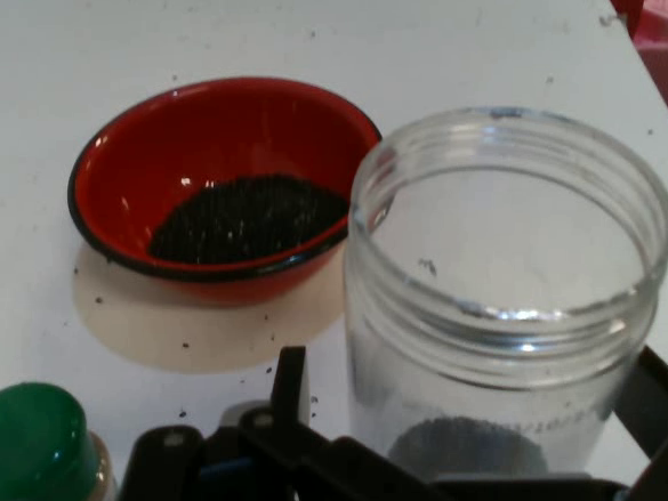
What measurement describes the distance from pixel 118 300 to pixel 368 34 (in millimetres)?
297

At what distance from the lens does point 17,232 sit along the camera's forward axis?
0.40 m

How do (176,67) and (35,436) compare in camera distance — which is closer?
(35,436)

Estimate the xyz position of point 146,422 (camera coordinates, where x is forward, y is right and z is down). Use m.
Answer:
(0.309, -0.083, 0.077)

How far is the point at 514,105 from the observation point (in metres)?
0.46

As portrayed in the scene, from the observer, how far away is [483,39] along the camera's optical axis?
20.72 inches

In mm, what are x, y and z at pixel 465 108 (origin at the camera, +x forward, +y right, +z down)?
(461, 87, -94)

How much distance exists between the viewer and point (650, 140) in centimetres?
43.1

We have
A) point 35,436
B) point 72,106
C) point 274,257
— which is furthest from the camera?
point 72,106

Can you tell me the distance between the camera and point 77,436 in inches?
7.76

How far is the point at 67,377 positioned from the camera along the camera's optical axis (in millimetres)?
328

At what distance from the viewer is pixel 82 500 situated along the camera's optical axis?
0.676 ft

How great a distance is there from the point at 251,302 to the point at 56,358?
97 millimetres

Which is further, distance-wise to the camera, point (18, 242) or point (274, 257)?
point (18, 242)

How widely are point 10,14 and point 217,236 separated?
372mm

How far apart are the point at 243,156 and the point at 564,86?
0.752ft

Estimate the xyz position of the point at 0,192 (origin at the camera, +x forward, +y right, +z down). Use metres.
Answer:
(0.425, -0.204, -0.036)

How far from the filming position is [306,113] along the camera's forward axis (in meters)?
0.38

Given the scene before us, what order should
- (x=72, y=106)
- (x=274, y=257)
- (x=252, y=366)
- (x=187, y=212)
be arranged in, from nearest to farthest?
1. (x=274, y=257)
2. (x=252, y=366)
3. (x=187, y=212)
4. (x=72, y=106)

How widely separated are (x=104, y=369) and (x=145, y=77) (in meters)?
0.26

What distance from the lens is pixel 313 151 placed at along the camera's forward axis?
1.287 ft

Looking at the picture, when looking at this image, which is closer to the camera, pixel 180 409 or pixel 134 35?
pixel 180 409

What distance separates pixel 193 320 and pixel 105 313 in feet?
0.15
